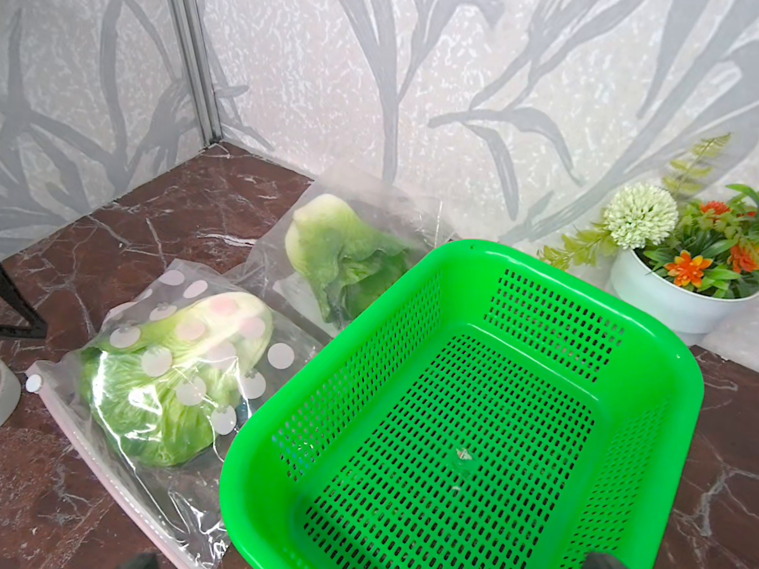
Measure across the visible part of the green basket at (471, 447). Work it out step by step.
Actual size: about 28.5 cm
Opposite edges: (261, 409), (657, 551)
Size in the image = sqrt((657 - 261)^2 + (551 - 409)^2) = 421 px
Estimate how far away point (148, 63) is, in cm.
70.5
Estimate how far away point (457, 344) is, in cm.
50.1
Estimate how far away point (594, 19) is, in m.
0.43
